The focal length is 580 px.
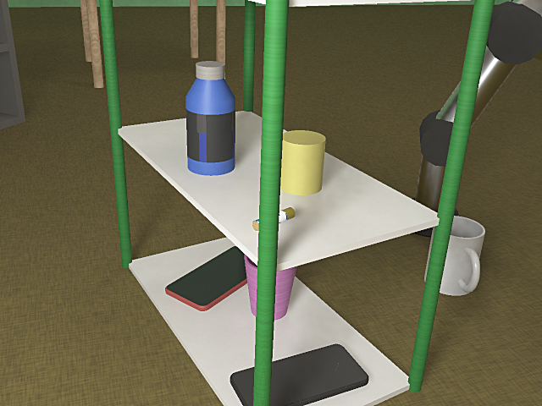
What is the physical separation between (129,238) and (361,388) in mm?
389

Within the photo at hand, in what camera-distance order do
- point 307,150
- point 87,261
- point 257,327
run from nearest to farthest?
point 257,327
point 307,150
point 87,261

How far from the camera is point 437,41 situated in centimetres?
271.7

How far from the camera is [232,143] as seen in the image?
627 millimetres

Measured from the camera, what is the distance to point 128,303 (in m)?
0.768

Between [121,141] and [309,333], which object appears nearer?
[309,333]

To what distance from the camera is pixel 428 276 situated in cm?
58.0

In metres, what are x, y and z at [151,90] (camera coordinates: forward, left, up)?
(1.741, 0.357, 0.335)

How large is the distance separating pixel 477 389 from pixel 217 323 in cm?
31.0

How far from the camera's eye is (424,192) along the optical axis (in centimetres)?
95.6

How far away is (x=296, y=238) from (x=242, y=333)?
245 millimetres

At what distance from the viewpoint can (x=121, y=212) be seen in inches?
31.76

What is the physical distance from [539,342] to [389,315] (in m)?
0.183

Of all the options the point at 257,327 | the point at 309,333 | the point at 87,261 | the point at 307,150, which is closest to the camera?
the point at 257,327

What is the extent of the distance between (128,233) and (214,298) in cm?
16.5

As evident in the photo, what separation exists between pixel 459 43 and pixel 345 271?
2.160 metres

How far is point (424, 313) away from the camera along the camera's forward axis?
1.954 feet

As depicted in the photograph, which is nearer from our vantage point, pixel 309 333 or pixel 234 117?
pixel 234 117

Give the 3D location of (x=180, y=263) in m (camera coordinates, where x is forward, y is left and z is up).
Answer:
(0.849, 0.131, -0.088)

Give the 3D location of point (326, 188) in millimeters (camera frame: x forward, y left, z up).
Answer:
(607, -58, 15)

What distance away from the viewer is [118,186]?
0.790 metres

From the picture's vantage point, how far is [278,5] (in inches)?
14.57
